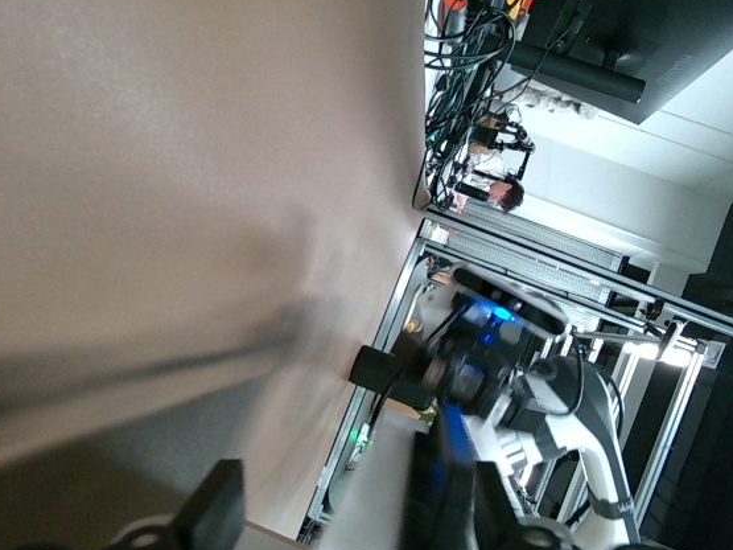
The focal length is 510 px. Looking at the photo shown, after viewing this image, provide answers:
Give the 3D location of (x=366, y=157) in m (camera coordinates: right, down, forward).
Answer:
(0.001, -0.124, 0.550)

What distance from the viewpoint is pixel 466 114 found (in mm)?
1167

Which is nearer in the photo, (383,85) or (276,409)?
(383,85)

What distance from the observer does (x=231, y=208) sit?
0.933ft

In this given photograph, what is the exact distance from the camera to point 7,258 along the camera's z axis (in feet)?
0.496

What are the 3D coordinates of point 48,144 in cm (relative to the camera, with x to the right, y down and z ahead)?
(-9.1, -3.7, 15.0)

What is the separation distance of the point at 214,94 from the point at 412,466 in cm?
19.8

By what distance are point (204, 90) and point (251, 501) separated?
21.13 inches

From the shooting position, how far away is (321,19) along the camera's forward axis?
0.300 m

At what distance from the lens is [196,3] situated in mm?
189

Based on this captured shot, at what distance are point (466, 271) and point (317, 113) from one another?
0.181 meters

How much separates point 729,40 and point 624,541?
0.809 meters

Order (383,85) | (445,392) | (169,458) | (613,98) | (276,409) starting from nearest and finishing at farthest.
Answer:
1. (169,458)
2. (445,392)
3. (383,85)
4. (276,409)
5. (613,98)

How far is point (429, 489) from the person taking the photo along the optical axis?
0.754 ft

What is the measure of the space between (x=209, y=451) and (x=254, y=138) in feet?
0.822

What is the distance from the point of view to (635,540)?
611 mm

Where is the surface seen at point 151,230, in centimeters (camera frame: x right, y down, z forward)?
(-8.9, -1.8, 21.7)

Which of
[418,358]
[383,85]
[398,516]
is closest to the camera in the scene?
[398,516]

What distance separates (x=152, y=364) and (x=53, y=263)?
0.333 feet

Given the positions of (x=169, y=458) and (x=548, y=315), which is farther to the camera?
(x=548, y=315)

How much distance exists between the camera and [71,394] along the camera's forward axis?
202 mm

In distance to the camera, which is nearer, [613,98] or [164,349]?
[164,349]

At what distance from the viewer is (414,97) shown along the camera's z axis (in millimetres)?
677
